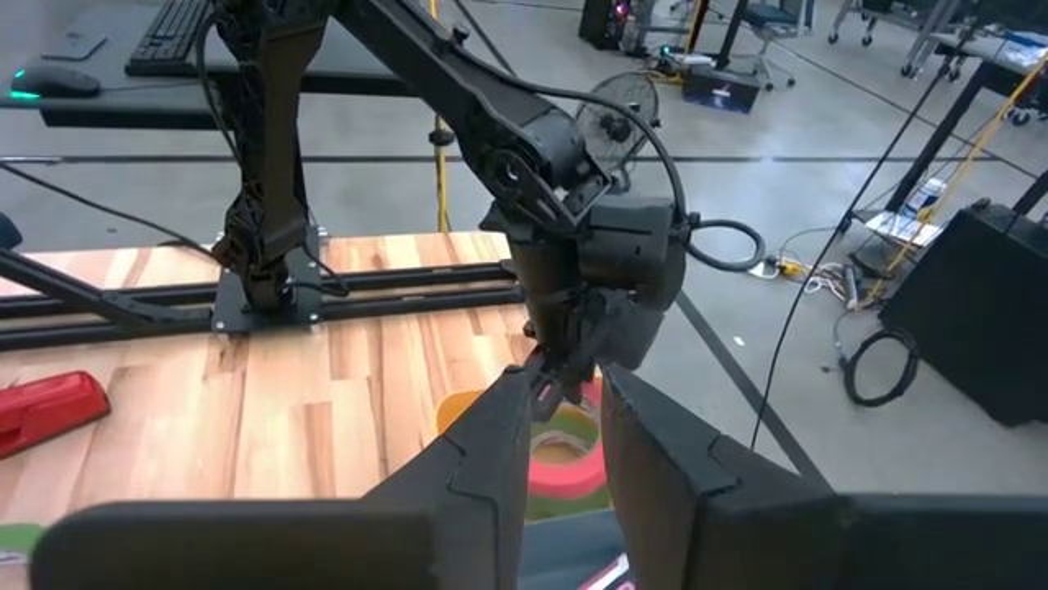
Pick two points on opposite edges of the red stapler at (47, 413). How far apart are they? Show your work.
Real span ≈ 5.4 cm
Edge pixels: (35, 383), (56, 434)
Span in pixels = √((56 − 35)² + (434 − 383)²) = 55 px
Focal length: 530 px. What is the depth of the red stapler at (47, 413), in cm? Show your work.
Depth = focal length × real span ÷ span in pixels = 530 × 5.4 ÷ 55 = 52.0 cm
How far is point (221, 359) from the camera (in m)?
0.63
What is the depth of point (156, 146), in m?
2.58
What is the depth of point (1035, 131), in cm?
441.7
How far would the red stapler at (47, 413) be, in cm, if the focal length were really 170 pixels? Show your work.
Depth = focal length × real span ÷ span in pixels = 170 × 5.4 ÷ 55 = 16.7 cm
